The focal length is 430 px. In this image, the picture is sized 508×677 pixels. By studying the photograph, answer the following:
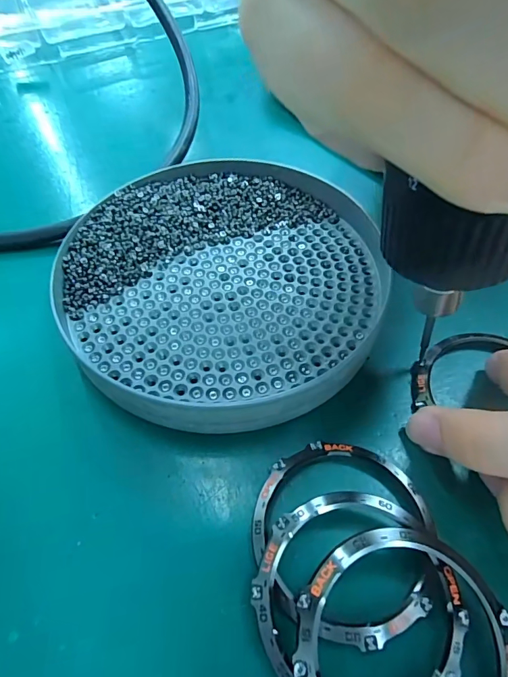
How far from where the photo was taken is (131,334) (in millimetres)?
142

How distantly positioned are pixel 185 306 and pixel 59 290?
44mm

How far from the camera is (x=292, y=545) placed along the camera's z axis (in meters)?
0.103

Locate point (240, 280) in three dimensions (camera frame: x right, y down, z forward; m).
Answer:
(-0.005, -0.021, 0.156)

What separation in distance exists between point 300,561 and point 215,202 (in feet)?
0.438

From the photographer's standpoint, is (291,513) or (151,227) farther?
(151,227)

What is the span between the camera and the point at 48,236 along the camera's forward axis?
0.174 metres

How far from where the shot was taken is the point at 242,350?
0.452 ft

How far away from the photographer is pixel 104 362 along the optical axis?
0.446 ft

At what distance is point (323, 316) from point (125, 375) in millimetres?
68

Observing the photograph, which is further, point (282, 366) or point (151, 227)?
point (151, 227)

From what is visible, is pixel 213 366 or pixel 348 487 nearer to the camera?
pixel 348 487

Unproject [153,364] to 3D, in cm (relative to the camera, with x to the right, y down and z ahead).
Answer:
(-3.2, 0.8, 13.5)

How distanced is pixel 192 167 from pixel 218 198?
0.063ft

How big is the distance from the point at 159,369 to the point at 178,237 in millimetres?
58

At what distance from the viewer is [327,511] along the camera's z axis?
0.107 metres

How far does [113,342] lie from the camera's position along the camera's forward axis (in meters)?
0.141

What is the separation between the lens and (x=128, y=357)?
0.137 m

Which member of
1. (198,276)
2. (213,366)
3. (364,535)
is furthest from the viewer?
(198,276)

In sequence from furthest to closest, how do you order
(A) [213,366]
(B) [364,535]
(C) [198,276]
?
1. (C) [198,276]
2. (A) [213,366]
3. (B) [364,535]

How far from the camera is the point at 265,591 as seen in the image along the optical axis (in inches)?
3.88

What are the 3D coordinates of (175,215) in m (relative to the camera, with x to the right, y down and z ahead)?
(-0.031, -0.049, 0.168)
